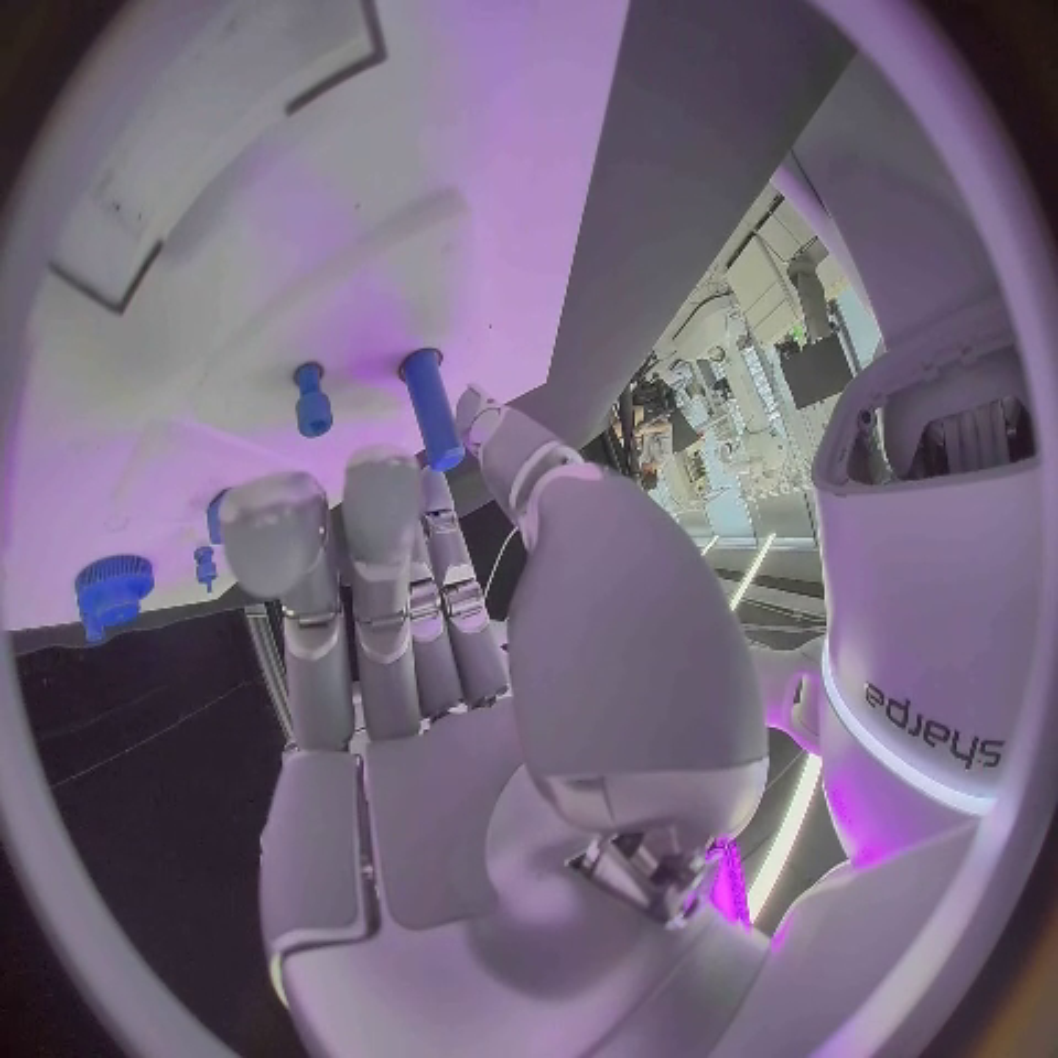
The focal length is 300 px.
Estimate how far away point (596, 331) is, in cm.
20.3
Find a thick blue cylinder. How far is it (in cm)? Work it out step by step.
Location: (430, 406)
Edge pixels: (417, 350), (447, 468)
Apparent size = sqrt((447 - 417)^2 + (468 - 350)^2) = 122 px
True size ≈ 4.7 cm
Depth = focal length * true size / apparent size = 300 * 4.7 / 122 = 11.6 cm
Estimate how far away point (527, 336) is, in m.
0.17
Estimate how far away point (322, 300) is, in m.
0.07
